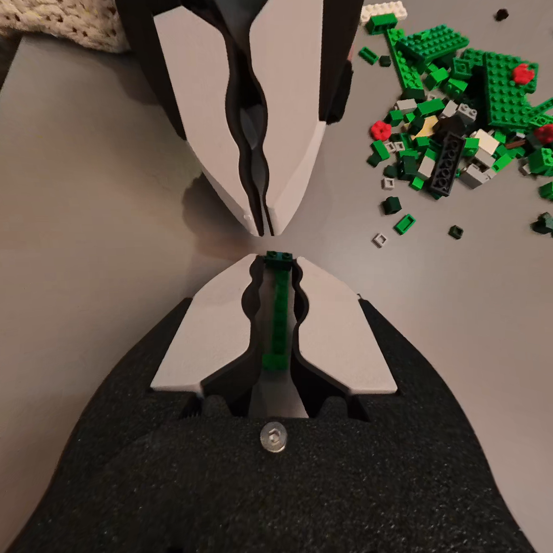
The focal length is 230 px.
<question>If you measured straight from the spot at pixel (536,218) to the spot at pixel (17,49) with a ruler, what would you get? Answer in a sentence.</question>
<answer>As the crow flies, the spot at pixel (536,218) to the spot at pixel (17,49) is 41.0 cm.</answer>
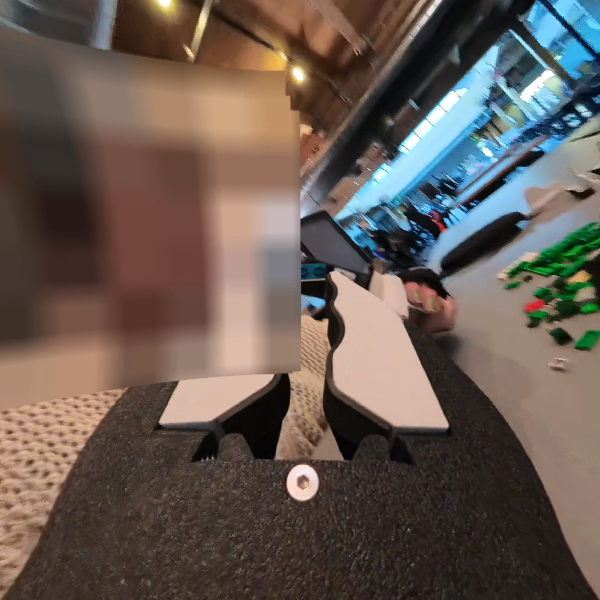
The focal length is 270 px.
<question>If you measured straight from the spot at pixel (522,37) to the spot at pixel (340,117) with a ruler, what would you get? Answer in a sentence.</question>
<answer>As the crow flies, the spot at pixel (522,37) to the spot at pixel (340,117) is 344.4 cm.</answer>
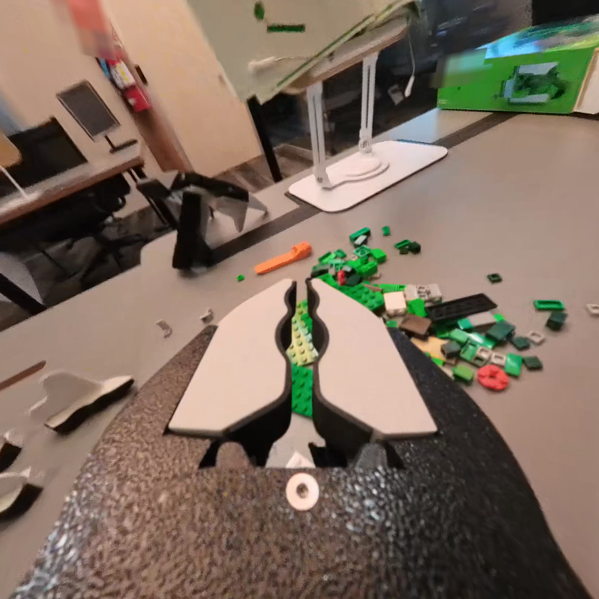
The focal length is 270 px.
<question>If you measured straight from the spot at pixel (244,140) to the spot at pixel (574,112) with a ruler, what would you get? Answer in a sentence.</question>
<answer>As the crow flies, the spot at pixel (244,140) to the spot at pixel (574,112) is 370.1 cm.</answer>
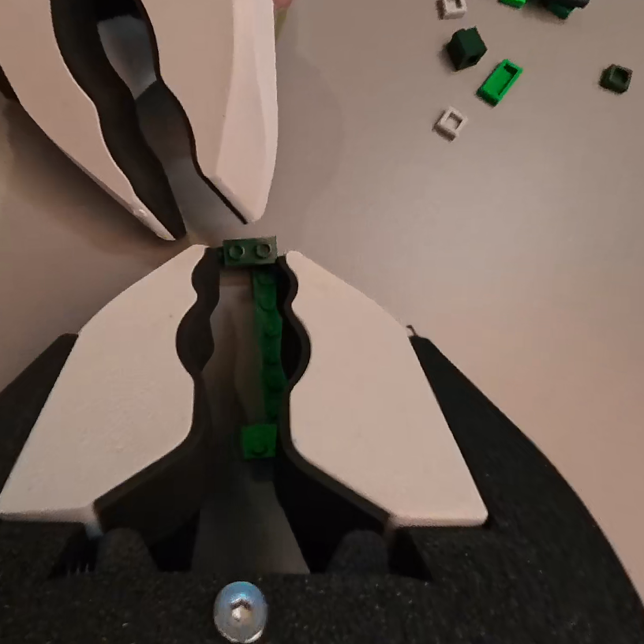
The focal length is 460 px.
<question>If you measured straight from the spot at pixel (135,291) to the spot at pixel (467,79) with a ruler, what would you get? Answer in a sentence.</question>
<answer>As the crow flies, the spot at pixel (135,291) to the spot at pixel (467,79) is 14.0 cm.</answer>
